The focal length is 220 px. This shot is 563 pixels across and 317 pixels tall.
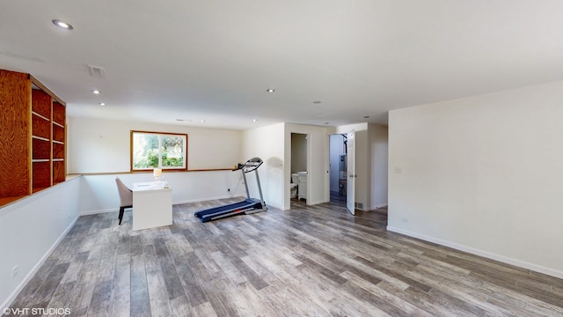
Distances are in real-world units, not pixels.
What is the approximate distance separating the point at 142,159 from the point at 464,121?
23.9ft

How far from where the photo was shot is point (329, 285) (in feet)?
8.05

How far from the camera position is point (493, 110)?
312 centimetres

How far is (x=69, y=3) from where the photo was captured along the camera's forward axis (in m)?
1.29

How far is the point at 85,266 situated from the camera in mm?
2861

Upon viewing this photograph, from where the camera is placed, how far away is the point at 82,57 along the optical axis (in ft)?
6.68

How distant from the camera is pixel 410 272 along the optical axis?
2.75m

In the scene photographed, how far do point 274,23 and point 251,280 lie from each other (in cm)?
260

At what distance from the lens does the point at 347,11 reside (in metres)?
1.36

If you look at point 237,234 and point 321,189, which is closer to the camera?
point 237,234

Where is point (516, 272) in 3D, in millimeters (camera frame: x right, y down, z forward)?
(2961, 1433, 2768)

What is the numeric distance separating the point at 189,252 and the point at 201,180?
381 cm

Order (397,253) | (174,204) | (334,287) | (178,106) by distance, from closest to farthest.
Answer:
(334,287), (397,253), (178,106), (174,204)

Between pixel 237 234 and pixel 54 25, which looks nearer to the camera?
pixel 54 25

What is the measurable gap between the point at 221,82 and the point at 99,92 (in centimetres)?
198

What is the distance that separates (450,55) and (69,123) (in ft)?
24.1

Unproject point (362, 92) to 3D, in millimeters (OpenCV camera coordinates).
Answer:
(1138, -917, 3076)

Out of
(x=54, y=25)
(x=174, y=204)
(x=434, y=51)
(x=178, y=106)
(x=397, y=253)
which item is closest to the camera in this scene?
(x=54, y=25)

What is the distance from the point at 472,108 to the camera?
3.28 meters

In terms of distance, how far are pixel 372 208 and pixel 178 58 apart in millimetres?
5581

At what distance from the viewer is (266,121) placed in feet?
18.7

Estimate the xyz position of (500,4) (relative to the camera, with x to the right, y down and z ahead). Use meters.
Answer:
(1.29, -0.91, 1.30)

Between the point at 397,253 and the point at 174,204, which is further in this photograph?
the point at 174,204
